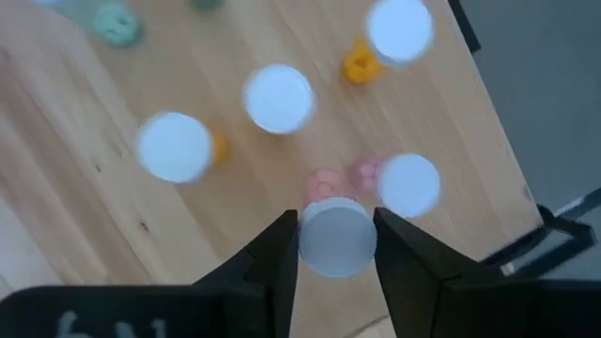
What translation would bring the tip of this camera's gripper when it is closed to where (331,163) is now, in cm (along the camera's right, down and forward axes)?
(0.5, -2.2, 7.4)

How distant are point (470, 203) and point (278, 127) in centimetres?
14.4

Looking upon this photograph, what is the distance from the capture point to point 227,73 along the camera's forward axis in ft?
0.566

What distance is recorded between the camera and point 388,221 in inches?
3.61

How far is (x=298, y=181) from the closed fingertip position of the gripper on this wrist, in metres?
0.076

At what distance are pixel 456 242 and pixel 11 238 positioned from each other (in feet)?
1.353

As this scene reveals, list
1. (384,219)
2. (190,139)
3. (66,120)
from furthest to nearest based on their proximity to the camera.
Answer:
(66,120), (190,139), (384,219)

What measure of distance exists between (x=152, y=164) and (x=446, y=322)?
10.7 cm

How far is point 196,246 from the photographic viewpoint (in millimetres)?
327

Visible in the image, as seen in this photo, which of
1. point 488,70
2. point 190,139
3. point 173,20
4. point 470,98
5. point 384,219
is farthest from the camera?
point 488,70

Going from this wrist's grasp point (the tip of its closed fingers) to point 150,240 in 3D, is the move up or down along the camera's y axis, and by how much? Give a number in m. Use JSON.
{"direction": "down", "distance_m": 0.056}

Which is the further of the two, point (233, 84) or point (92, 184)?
point (92, 184)

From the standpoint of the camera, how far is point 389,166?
0.125 m

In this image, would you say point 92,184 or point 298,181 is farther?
point 92,184

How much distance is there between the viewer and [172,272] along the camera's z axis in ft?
1.071

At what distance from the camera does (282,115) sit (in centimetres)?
11.8

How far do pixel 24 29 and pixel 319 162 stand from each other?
0.325 metres

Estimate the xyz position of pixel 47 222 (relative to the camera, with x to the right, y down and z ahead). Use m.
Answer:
(-0.265, 0.053, 0.308)

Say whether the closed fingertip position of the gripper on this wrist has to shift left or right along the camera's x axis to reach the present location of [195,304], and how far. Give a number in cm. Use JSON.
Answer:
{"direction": "left", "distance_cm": 2.3}

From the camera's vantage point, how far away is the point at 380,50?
4.72 inches

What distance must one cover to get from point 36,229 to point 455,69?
0.407 m

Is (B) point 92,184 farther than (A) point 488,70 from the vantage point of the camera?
No

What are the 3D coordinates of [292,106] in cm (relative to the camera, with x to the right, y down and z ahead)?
(-0.5, -2.5, 11.8)

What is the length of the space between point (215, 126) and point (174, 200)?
178 mm

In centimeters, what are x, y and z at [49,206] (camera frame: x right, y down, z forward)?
(-26.2, 3.7, 30.7)

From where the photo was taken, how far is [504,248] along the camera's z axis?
0.200 meters

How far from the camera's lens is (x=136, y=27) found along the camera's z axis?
6.28 inches
